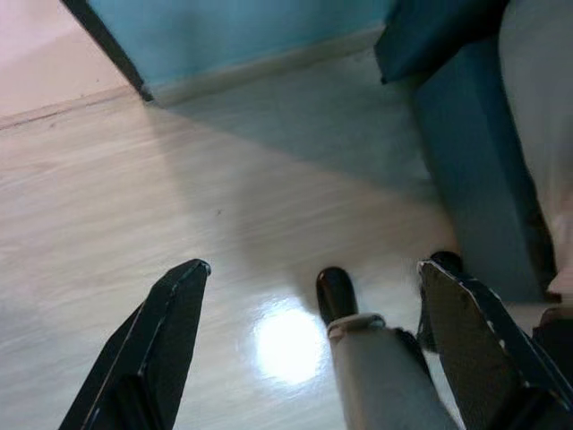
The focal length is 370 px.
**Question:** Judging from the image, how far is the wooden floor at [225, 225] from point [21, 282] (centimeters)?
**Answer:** 36.2 cm

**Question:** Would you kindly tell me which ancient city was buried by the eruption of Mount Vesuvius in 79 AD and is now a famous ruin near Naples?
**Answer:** Pompeii was buried by that eruption.

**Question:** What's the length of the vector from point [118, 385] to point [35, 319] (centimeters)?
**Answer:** 70.2 cm

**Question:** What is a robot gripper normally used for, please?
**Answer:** Grasping and holding objects.

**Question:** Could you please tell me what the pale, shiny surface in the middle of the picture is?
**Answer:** It is the floor of the room.

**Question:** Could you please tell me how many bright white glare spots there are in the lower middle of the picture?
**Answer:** There is one bright white glare spot.

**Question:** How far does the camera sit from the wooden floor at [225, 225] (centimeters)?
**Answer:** 64.2 cm

